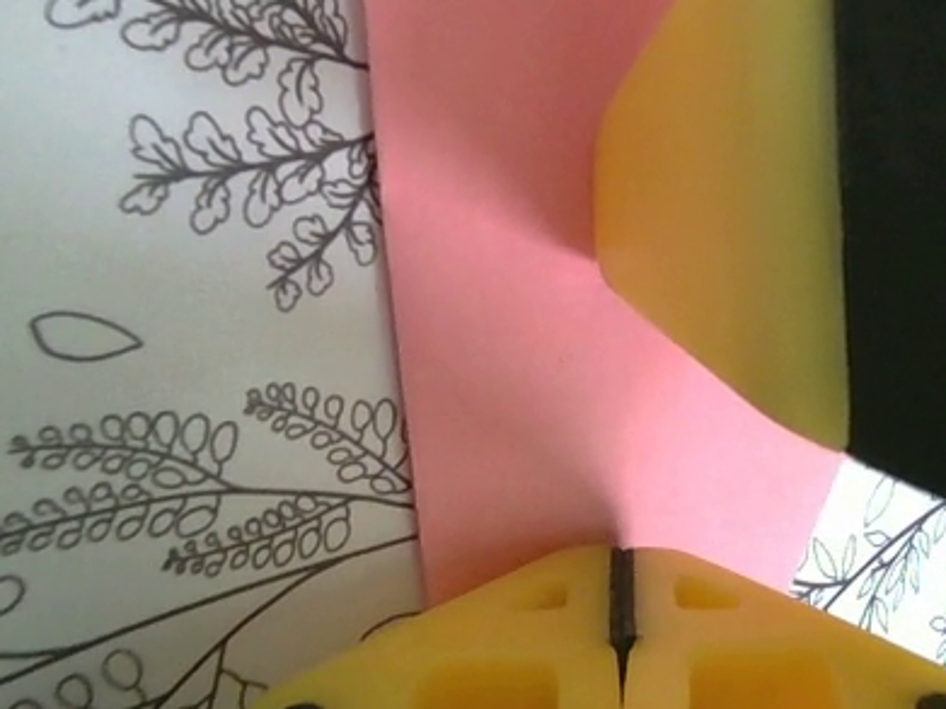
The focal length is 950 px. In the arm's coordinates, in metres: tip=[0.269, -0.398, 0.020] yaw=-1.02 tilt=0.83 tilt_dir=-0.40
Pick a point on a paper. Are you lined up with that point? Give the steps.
Paper: pixel (523, 30)
Going straight down, the gripper lands at: (591, 581)
Gap right in the picture ≈ -0.010 m
Gap up in the picture ≈ 0.055 m
Picture right, in the arm's axes = (cos(yaw), sin(yaw)) = (cos(-1.02), sin(-1.02)) = (0.523, -0.852)
Picture up, in the arm's axes = (-sin(yaw), cos(yaw)) = (0.852, 0.523)
Move = gap right × picture right + gap up × picture up = -0.010 × (0.523, -0.852) + 0.055 × (0.852, 0.523) = (0.042, 0.037) m
New position = tip + move = (0.269, -0.398) + (0.042, 0.037) = (0.311, -0.361) m
Distance to move = √(0.042² + 0.037²) = 0.056 m
Lined up (within 0.02 m)? 0.056 ≥ 0.02, so no
